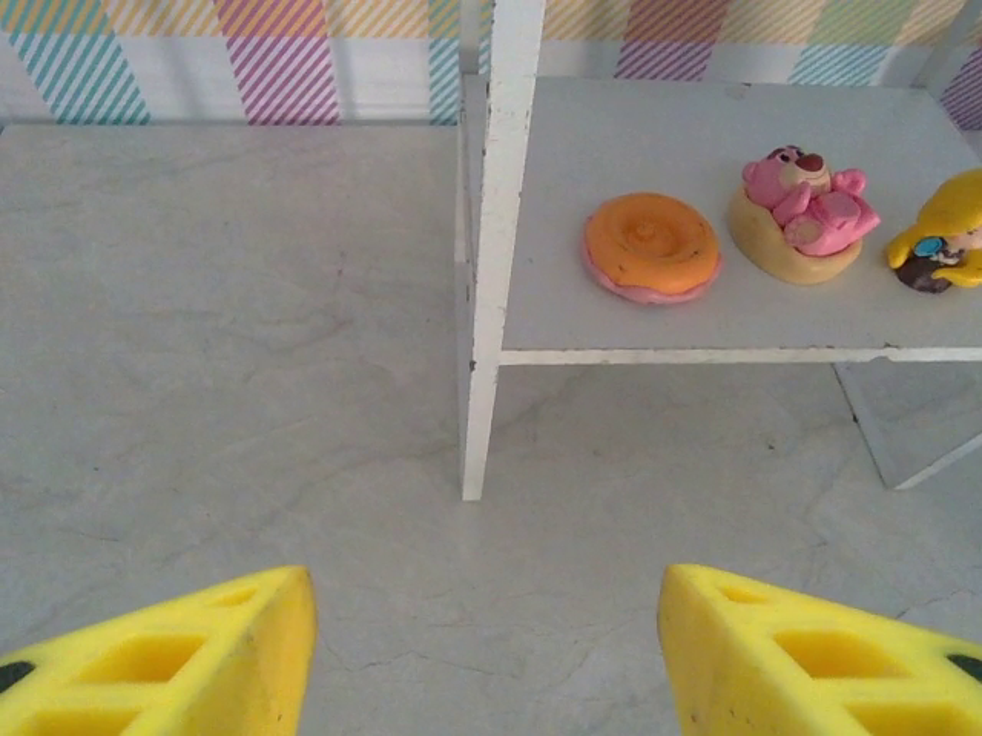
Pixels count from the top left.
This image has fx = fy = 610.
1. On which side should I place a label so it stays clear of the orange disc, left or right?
left
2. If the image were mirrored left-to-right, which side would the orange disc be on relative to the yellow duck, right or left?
right
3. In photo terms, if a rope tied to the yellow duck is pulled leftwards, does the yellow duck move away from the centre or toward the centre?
toward the centre
